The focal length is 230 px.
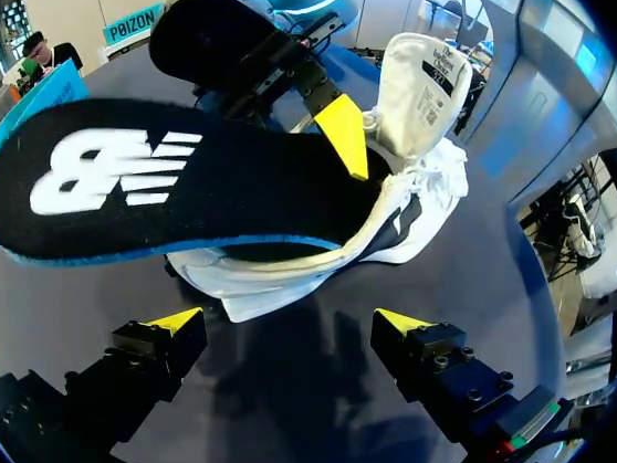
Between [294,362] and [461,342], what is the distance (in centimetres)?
13.5

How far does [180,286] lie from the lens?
0.18 m

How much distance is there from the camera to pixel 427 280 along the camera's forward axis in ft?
0.67

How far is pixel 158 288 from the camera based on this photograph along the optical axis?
176 millimetres

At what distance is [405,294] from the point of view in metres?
0.20

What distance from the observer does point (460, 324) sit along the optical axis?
187mm

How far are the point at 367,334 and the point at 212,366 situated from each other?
0.428ft

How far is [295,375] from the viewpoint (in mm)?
161

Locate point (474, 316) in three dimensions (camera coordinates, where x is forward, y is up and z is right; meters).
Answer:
(0.191, -0.091, 0.179)

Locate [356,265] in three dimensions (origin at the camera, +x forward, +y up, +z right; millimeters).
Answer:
(205, -31, 43)

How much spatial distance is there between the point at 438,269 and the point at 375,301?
79 mm

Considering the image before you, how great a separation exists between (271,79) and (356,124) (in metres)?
0.07

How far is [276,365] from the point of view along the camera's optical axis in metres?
0.16

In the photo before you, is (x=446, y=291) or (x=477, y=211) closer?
(x=446, y=291)

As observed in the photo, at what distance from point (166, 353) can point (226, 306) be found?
0.10m

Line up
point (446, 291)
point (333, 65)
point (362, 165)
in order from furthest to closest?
point (333, 65) → point (446, 291) → point (362, 165)

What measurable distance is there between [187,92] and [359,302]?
1.314 ft

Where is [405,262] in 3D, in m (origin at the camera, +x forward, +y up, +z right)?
(0.210, -0.030, 0.093)

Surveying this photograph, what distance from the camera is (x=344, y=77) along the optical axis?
35.2 centimetres

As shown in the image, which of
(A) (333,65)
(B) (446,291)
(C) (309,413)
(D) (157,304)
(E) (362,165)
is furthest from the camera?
(A) (333,65)

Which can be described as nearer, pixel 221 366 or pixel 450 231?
pixel 221 366

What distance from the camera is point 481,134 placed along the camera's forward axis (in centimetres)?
50.7

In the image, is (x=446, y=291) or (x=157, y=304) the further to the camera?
(x=446, y=291)
